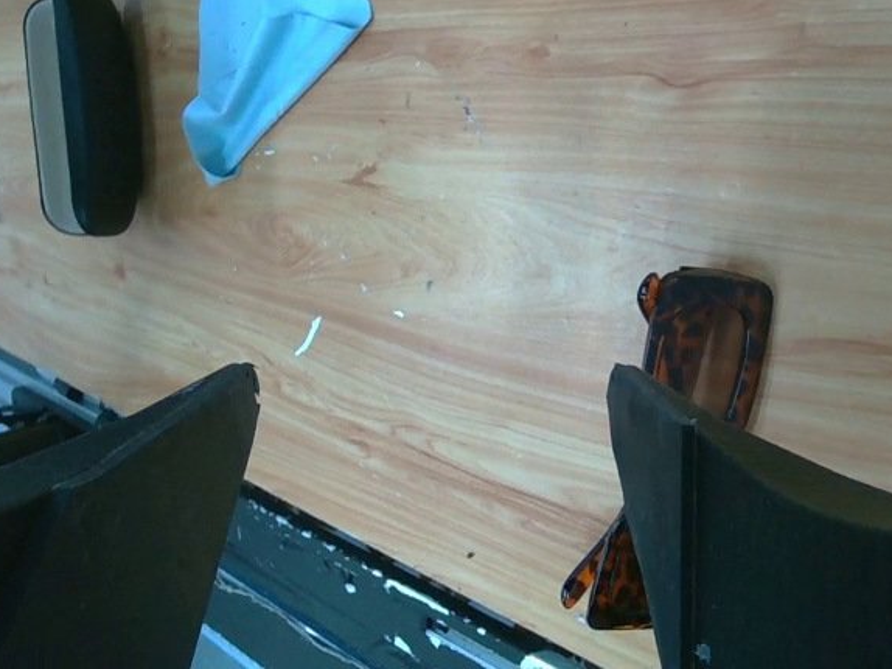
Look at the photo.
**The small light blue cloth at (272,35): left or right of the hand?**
left

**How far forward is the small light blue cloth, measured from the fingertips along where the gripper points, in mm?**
247

